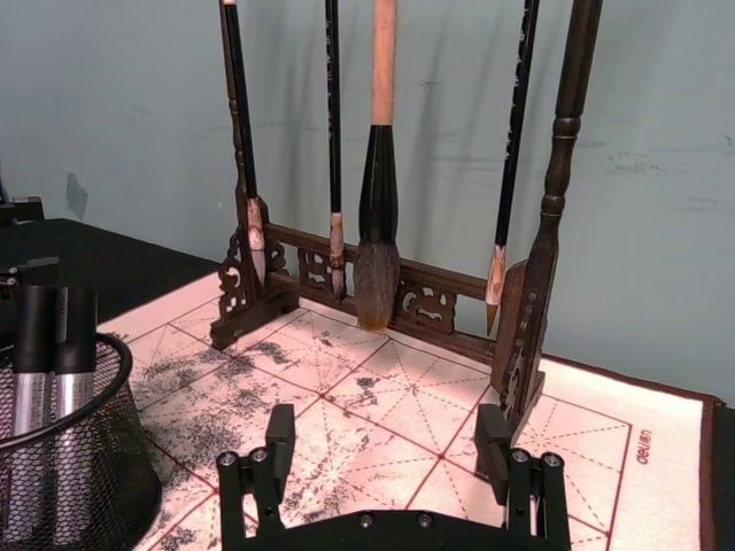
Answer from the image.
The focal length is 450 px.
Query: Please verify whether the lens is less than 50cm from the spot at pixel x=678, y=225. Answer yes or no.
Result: Yes.
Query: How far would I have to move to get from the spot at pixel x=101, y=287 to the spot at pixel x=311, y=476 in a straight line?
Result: About 38.4cm.
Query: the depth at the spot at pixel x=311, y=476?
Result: About 28.1cm.
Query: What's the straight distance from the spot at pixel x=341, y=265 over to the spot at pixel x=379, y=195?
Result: About 7.7cm.
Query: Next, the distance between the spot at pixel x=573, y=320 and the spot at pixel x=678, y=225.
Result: About 10.6cm.
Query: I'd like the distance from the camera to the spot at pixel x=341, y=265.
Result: About 34.3cm.
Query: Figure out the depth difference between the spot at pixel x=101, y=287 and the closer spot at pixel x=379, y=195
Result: About 23.9cm.
